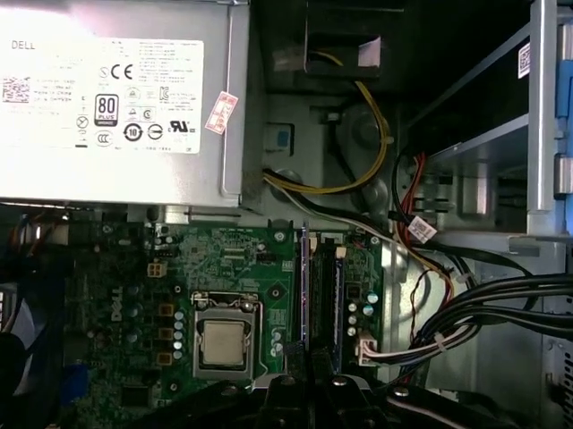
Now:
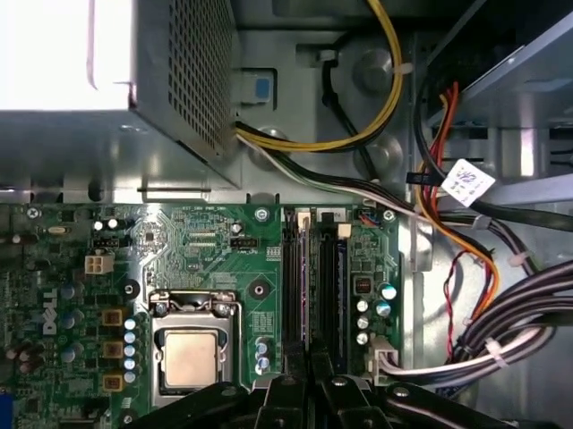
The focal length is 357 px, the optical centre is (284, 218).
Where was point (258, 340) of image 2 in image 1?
[274, 331]
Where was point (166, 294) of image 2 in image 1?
[205, 294]
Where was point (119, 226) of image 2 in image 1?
[172, 241]
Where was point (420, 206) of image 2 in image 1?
[397, 236]
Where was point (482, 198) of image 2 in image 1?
[432, 239]
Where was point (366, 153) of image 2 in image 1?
[360, 192]
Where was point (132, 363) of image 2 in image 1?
[179, 344]
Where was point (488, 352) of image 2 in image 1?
[435, 341]
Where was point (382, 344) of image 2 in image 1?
[366, 336]
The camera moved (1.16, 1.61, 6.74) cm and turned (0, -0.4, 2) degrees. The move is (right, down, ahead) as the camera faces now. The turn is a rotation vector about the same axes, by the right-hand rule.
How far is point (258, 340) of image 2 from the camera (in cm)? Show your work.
In image 1: (274, 331)
Lens distortion: small
Corrected for the turn = (274, 331) rotated by (0, 0.4, -2) degrees = (280, 331)
Disparity in x = 280 − 258 = 22 px
Pixels from centre = 280 − 284 = -4 px
Depth = (focal length × move right − pixels from centre × move ahead) / disparity = (357 × 1.16 − (-4) × 6.74) / 22 = (414.12 − (-26.96)) / 22 = 441.08 / 22 = 20.0 cm
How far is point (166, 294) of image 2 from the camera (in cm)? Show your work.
In image 1: (205, 294)
Lens distortion: small
Corrected for the turn = (205, 294) rotated by (0, 0.4, -2) degrees = (210, 297)
Disparity in x = 210 − 166 = 44 px
Pixels from centre = 210 − 284 = -74 px
Depth = (focal length × move right − pixels from centre × move ahead) / disparity = (357 × 1.16 − (-74) × 6.74) / 44 = (414.12 − (-498.76)) / 44 = 912.88 / 44 = 20.7 cm
